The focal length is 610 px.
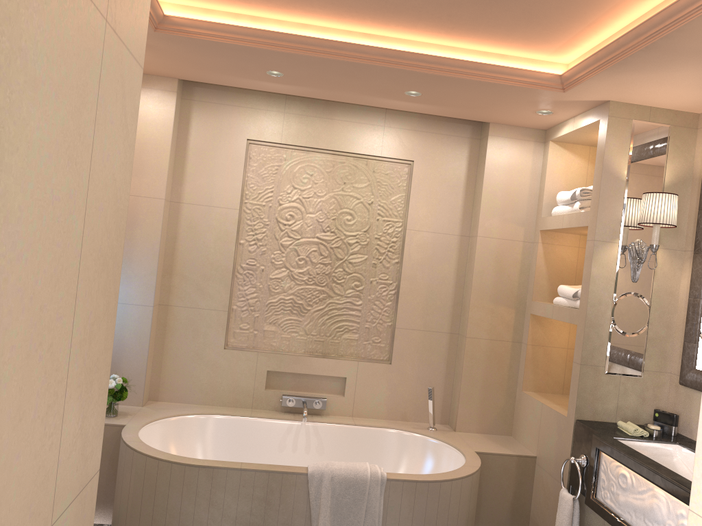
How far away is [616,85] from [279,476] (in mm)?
2414

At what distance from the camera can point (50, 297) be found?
26.4 inches

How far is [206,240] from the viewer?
3781 millimetres

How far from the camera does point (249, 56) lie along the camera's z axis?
304cm

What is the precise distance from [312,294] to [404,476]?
1.37 m

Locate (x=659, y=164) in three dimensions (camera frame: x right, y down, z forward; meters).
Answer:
(1.59, -0.51, 3.14)

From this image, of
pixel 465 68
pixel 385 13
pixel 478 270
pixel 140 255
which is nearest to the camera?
pixel 385 13

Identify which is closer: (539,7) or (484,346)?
(539,7)

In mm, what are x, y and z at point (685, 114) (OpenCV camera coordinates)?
(1734, -770, 3155)

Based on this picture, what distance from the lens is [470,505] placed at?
309cm

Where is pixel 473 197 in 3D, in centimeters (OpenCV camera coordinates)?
(80, -43, 397)

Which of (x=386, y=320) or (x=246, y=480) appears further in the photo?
(x=386, y=320)

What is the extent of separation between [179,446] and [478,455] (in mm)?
1706

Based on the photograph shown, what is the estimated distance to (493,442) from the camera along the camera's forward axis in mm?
3671

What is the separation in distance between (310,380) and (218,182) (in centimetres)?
139

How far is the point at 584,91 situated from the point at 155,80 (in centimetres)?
239

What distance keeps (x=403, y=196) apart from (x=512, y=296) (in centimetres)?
95

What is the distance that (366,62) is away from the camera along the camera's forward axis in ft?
9.70

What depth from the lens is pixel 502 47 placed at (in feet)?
9.69

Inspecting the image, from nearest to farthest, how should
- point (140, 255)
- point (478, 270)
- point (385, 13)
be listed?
point (385, 13) → point (140, 255) → point (478, 270)

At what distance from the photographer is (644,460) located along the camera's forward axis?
248cm

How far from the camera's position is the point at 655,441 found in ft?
9.34

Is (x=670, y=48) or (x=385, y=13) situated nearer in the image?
(x=670, y=48)
